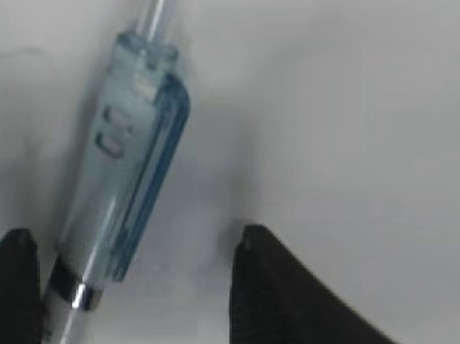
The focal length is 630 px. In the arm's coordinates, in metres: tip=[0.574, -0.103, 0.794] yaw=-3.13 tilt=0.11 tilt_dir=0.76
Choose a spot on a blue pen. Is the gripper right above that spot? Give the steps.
Blue pen: pixel (124, 178)
Where the gripper would land: (132, 246)
Offset right in the picture ≈ -0.001 m
Offset up in the picture ≈ 0.017 m
Picture right, in the arm's axes = (cos(yaw), sin(yaw)) = (cos(-3.13), sin(-3.13)) = (-1.000, -0.012)
Picture up, in the arm's axes = (-sin(yaw), cos(yaw)) = (0.012, -1.000)
Move = offset right × picture right + offset up × picture up = -0.001 × (-1.000, -0.012) + 0.017 × (0.012, -1.000) = (0.001, -0.017) m
Goal = tip + move = (0.574, -0.103) + (0.001, -0.017) = (0.575, -0.120) m
Distance to move = √(0.001² + (-0.017)²) = 0.017 m
Lined up (within 0.02 m)? 0.017 < 0.02, so yes
